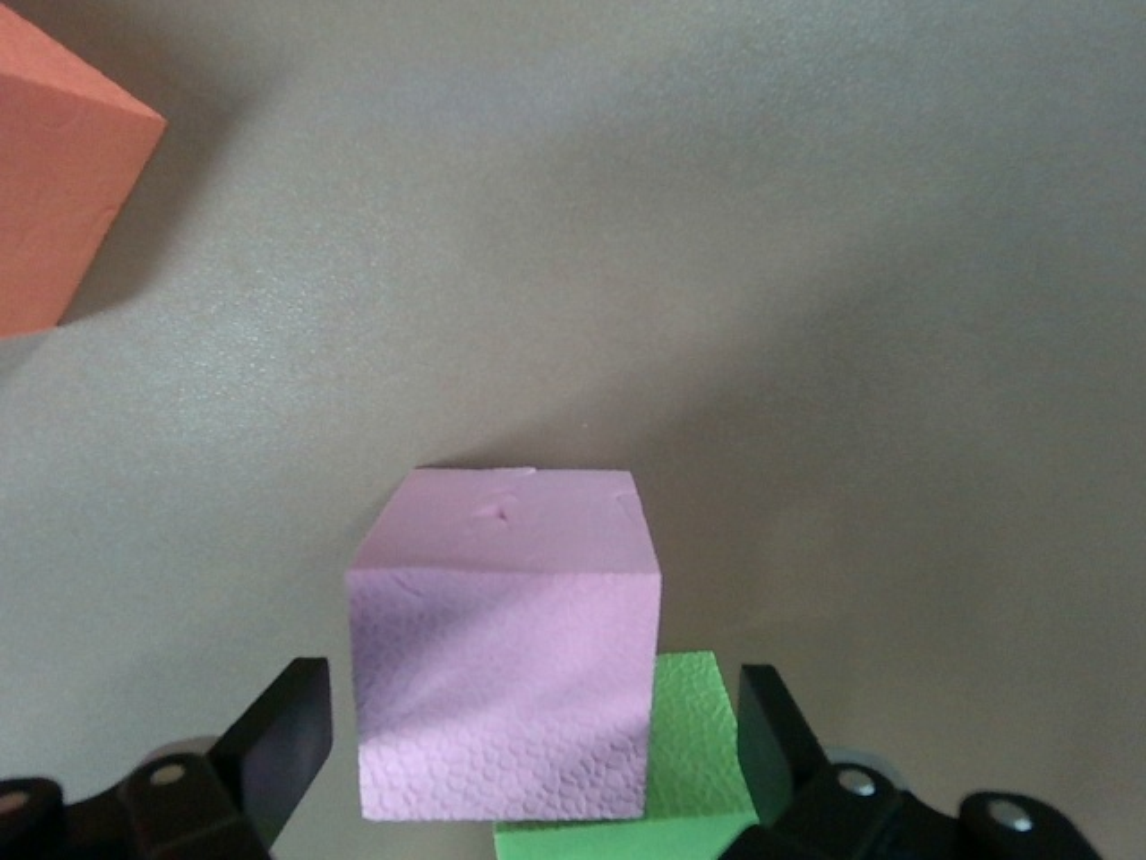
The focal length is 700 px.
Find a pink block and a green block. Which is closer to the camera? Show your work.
Pink block: at (504, 586), depth ≈ 13.3 cm
Green block: at (699, 807), depth ≈ 15.7 cm
Comparison: 13.3 < 15.7
Answer: pink block
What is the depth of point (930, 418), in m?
0.19
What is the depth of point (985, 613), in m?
0.21
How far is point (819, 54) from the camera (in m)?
0.16
